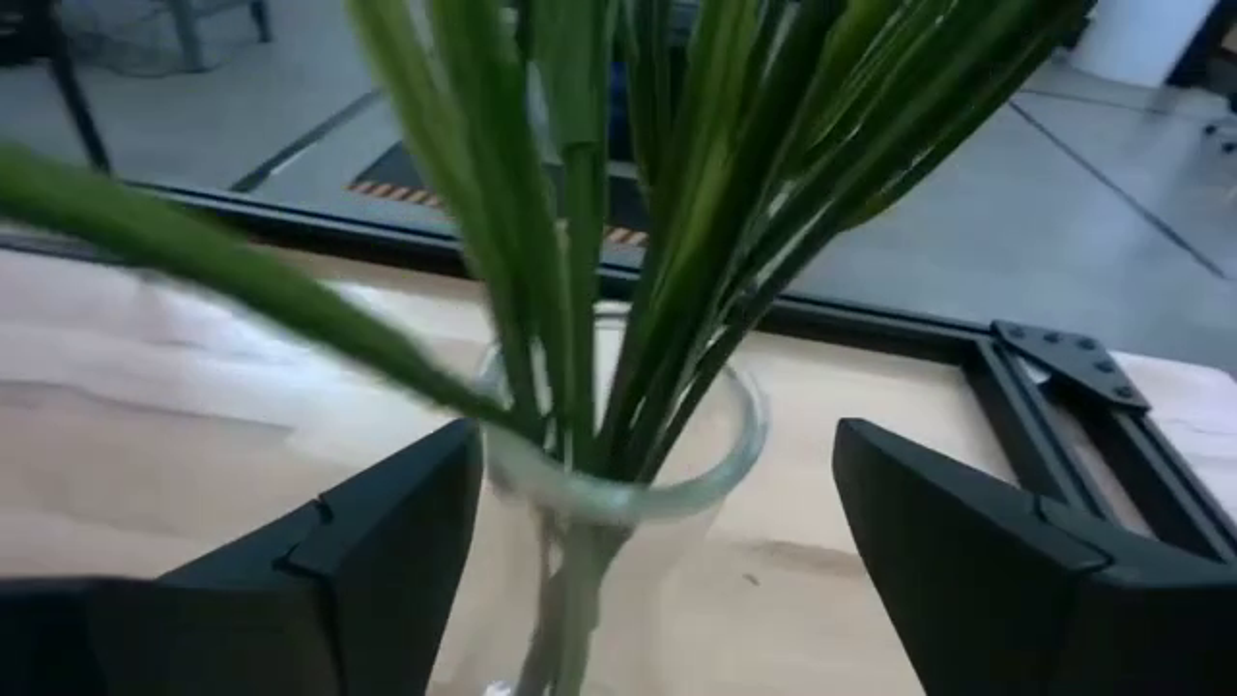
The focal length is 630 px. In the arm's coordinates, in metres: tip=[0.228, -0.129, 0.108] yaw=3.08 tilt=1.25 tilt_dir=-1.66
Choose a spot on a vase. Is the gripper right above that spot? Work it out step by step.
Vase: at (600, 534)
Going straight down, the gripper lands at: (660, 520)
Error right in the image ≈ -0.011 m
Error up in the image ≈ 0.002 m
Image right, in the arm's axes = (cos(yaw), sin(yaw)) = (cos(3.08), sin(3.08)) = (-0.998, 0.062)
Image up, in the arm's axes = (-sin(yaw), cos(yaw)) = (-0.062, -0.998)
Move = error right * image right + error up * image up = -0.011 * (-0.998, 0.062) + 0.002 * (-0.062, -0.998) = (0.011, -0.003) m
Target = tip + move = (0.228, -0.129) + (0.011, -0.003) = (0.239, -0.132) m
Distance to move = sqrt(0.011^2 + (-0.003)^2) = 0.011 m
Lined up (within 0.02 m)? 0.011 < 0.02, so yes
